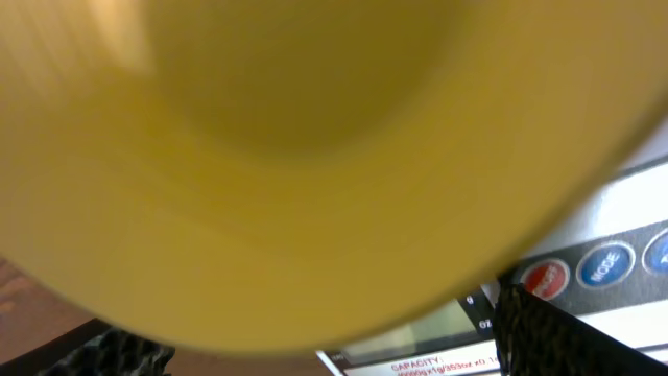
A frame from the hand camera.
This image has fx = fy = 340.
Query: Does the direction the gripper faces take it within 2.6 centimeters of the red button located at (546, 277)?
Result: No.
